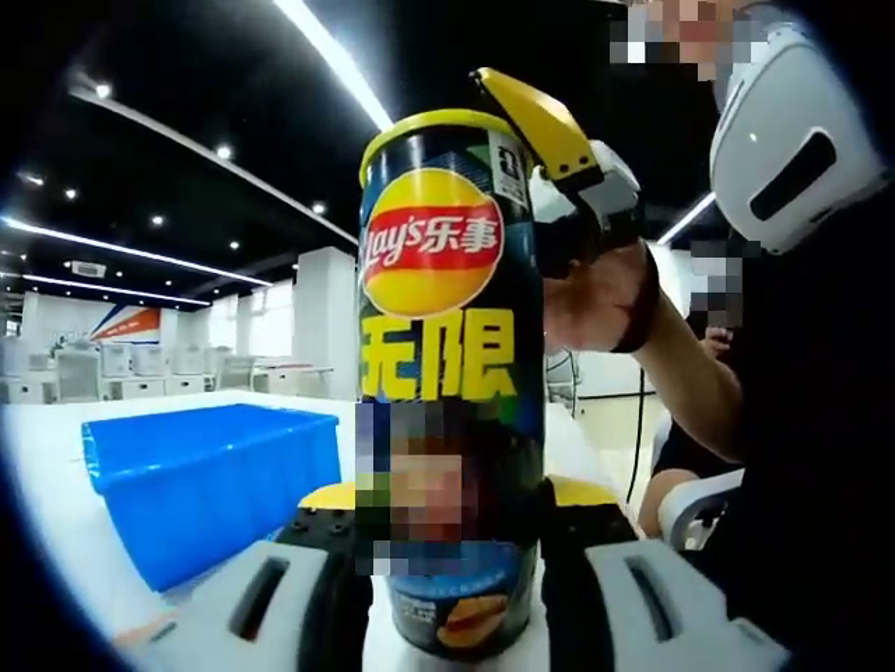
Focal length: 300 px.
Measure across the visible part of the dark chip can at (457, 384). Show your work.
Real span ≈ 5.2 cm
Endpoints: (362, 387), (543, 382)
Span in pixels = √((543 - 362)² + (387 - 382)²) = 181 px
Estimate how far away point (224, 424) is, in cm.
25.1
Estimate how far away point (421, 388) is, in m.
0.072
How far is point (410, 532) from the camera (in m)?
0.066
